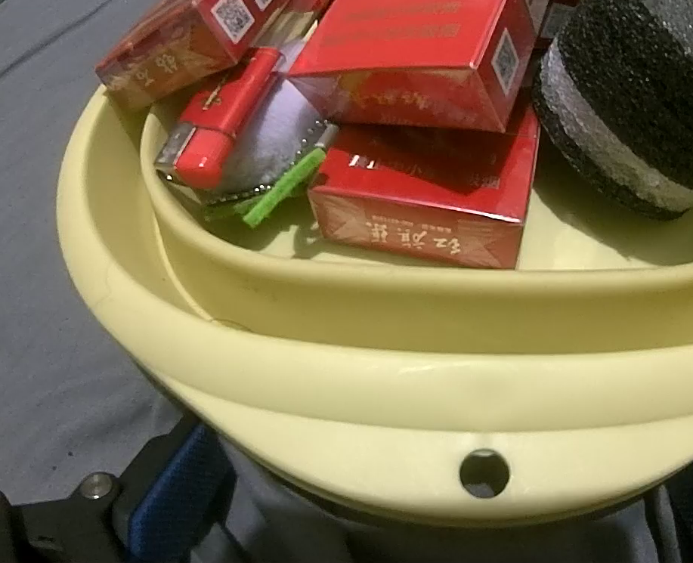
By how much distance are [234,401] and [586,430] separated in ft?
0.173

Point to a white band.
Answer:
(612, 141)

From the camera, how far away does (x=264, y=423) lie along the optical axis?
0.068 m

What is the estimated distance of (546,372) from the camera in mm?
57

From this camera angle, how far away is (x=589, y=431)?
5.6 cm

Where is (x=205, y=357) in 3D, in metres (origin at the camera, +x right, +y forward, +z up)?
(-0.023, 0.070, -0.012)

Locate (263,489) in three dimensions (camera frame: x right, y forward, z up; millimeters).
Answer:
(-21, 100, -48)

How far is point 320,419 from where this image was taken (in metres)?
0.065

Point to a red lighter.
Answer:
[226, 113]

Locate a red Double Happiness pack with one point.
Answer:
(446,8)

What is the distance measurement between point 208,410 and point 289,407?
1.6cm

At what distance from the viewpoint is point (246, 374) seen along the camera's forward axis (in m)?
0.067

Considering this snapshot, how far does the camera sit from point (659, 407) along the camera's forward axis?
0.053 metres

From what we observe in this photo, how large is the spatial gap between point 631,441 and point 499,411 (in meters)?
0.022

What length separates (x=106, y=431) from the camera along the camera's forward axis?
123mm

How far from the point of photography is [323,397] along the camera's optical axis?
63mm
